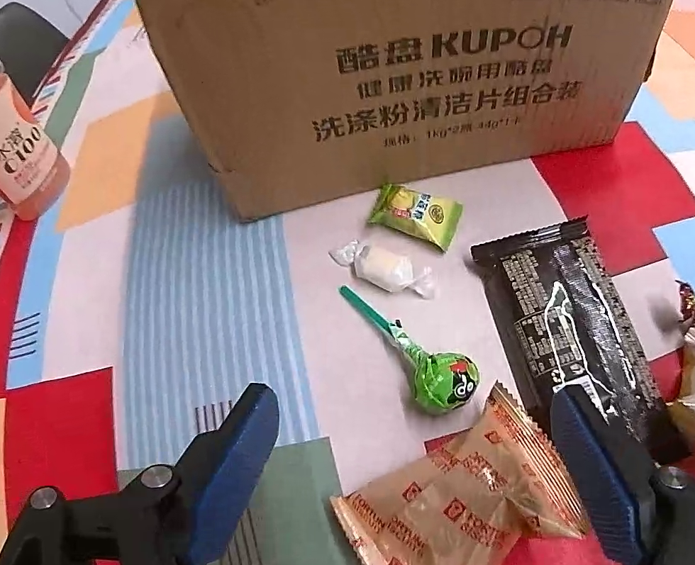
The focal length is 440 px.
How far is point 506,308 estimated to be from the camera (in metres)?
0.18

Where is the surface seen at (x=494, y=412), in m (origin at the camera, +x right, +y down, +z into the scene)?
(0.053, 0.048, 0.148)

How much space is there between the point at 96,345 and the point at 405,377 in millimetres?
169

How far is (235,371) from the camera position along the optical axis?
19.4cm

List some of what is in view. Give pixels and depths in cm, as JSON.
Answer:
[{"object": "cardboard box", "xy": [413, 42], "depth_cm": 15.0}, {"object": "tan biscuit packet", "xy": [455, 510], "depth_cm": 12.0}, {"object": "long black bar wrapper", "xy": [569, 326], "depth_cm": 16.1}]

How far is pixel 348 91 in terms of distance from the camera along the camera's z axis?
0.17 metres

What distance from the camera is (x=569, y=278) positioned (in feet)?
0.56

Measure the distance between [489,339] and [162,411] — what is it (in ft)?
0.51

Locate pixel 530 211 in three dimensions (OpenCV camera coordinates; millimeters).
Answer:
(94, -37, 209)

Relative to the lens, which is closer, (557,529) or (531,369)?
(557,529)

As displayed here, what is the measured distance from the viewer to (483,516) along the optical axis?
0.378 feet

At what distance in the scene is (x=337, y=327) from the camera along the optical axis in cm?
19.6

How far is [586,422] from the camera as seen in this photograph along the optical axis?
0.08 meters

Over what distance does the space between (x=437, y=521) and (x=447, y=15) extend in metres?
0.18

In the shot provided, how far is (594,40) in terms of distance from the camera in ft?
0.50

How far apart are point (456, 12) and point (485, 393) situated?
153 millimetres

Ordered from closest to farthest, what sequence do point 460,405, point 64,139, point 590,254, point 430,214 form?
point 460,405 → point 590,254 → point 430,214 → point 64,139

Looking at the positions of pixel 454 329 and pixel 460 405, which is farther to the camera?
pixel 454 329
